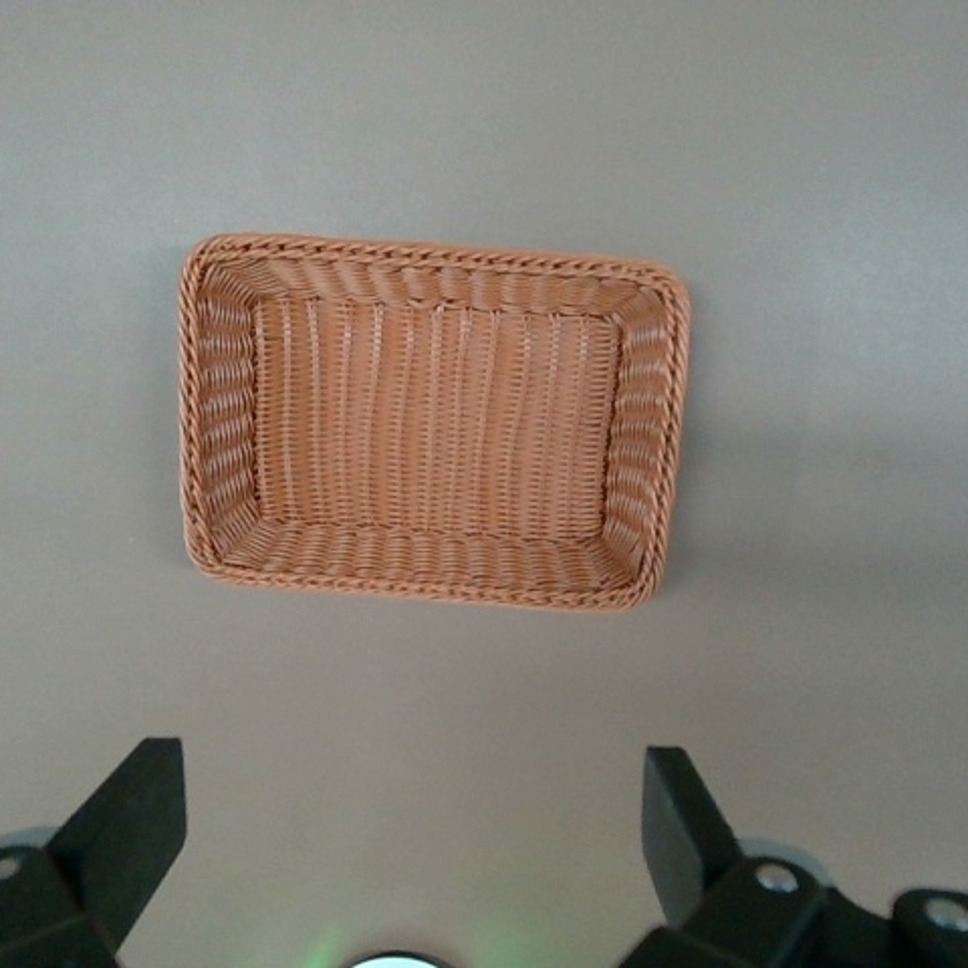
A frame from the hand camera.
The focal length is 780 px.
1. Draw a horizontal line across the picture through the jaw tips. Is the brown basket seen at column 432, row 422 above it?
Yes.
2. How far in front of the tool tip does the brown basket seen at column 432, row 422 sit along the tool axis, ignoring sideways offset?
Close to 0.441 m.
